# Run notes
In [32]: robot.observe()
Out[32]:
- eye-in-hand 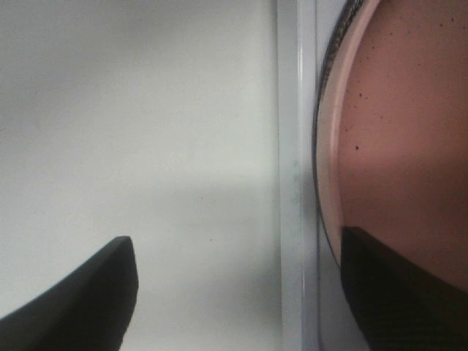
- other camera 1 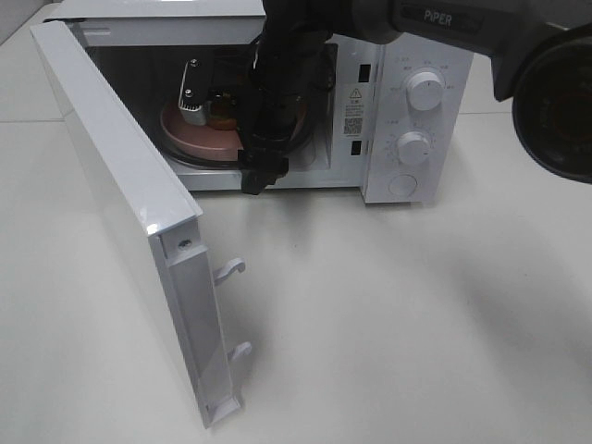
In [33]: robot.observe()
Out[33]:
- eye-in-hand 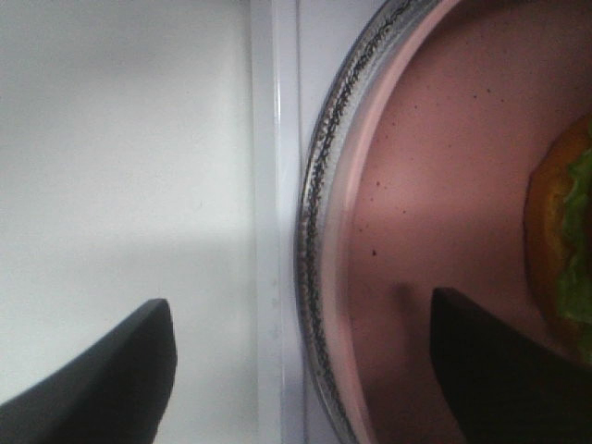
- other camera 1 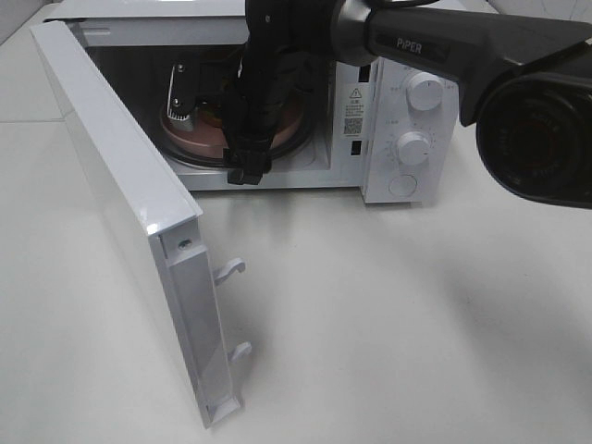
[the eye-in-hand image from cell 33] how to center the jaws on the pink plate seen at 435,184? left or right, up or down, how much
49 mm right and 22 mm up

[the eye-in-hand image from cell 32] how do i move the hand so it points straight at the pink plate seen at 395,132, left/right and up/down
73 mm right and 26 mm up

